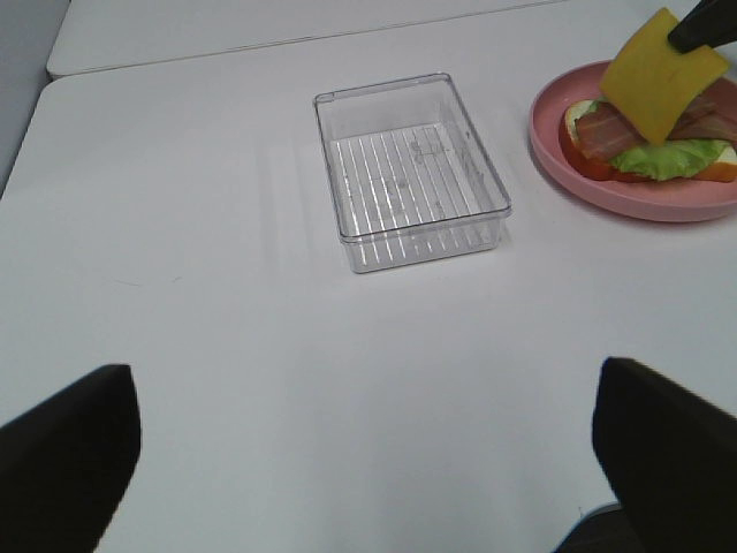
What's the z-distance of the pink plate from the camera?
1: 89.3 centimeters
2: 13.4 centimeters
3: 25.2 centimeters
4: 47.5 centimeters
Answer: 4
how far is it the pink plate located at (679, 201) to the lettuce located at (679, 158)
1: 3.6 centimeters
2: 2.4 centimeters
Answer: 1
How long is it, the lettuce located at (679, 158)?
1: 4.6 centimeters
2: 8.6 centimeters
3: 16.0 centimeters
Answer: 2
